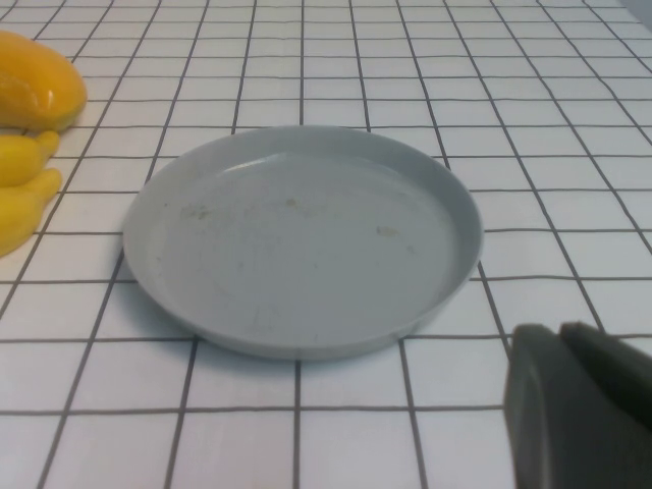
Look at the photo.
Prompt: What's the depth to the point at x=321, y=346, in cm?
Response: 27.4 cm.

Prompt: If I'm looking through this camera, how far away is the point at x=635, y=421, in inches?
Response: 3.2 in.

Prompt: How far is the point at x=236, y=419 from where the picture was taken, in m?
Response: 0.267 m.

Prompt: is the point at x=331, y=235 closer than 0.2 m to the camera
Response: No.

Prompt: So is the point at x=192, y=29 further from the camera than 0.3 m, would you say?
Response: Yes.

